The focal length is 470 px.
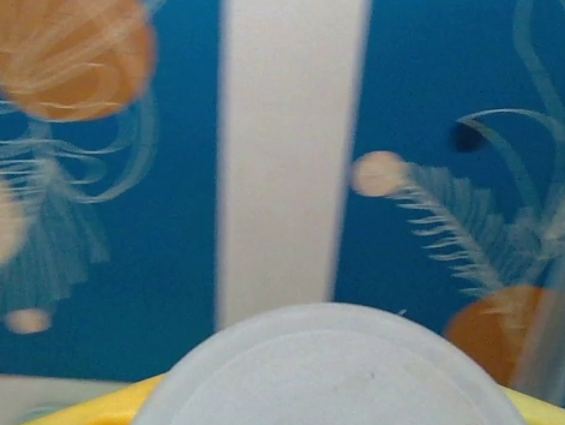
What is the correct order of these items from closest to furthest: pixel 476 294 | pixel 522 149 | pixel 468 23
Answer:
pixel 468 23, pixel 522 149, pixel 476 294

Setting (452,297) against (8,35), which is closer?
(8,35)

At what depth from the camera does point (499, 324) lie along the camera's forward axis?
0.543 m

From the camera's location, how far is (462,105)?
441mm

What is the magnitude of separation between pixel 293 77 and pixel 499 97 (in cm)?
19.6

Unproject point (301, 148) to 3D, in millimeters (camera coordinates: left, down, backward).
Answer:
(-19, -63, -465)

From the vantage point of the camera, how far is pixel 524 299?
0.527 metres

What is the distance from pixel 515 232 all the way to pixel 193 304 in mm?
367

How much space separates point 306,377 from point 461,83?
430 millimetres

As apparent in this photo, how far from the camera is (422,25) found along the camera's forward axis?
413 millimetres

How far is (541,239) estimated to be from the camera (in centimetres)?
49.5

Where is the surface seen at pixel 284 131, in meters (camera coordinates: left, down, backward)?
(-0.003, -0.078, -0.459)

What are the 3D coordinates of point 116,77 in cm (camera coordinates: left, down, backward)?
(15.3, -12.5, -44.5)

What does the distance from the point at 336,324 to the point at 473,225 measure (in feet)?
1.538

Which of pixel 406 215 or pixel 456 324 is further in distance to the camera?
pixel 456 324

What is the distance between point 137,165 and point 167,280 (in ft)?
0.449

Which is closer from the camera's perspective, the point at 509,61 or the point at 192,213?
the point at 509,61

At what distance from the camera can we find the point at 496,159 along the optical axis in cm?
46.1

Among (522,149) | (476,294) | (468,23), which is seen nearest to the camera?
(468,23)

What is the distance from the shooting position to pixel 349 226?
1.635ft

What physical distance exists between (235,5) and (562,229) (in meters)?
0.403

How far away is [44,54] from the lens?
0.440 metres

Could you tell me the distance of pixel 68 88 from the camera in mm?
451
